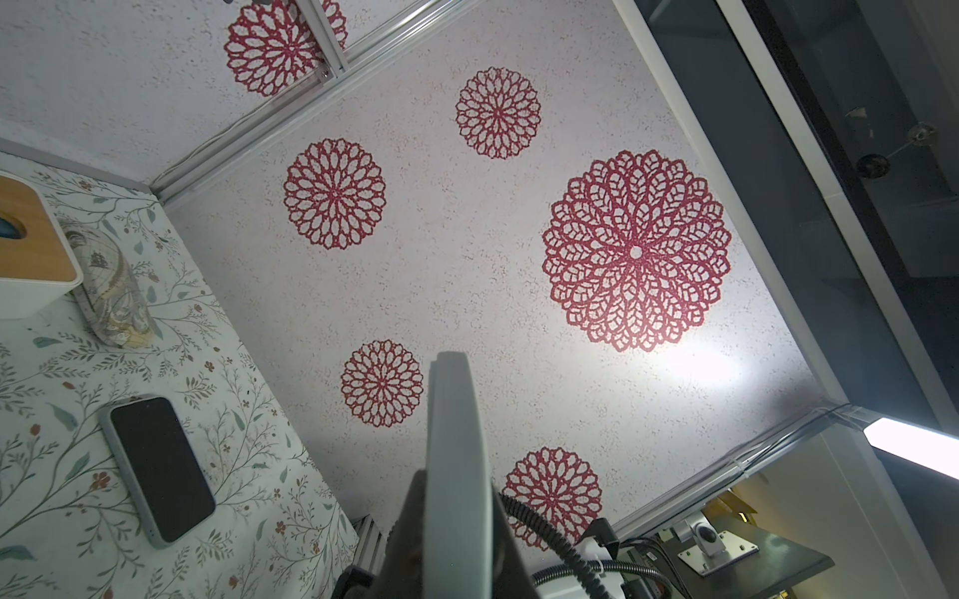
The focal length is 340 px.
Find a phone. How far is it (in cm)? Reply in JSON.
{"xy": [161, 472], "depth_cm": 36.8}
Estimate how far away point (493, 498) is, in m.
0.08
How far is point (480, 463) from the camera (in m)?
0.07
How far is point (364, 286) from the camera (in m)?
0.68
